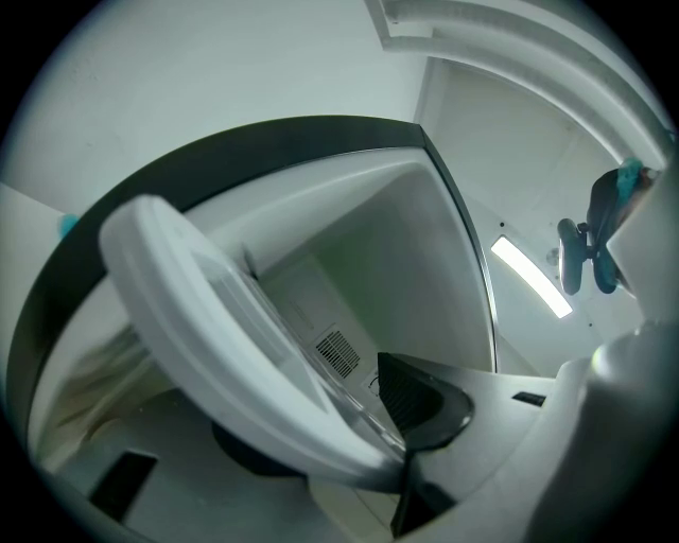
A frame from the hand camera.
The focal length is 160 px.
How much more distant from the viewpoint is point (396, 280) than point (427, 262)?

3.8cm.

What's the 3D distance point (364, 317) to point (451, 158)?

About 220.0cm.

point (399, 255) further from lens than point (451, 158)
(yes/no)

no

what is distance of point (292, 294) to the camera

It's roughly 23.4cm from the lens.

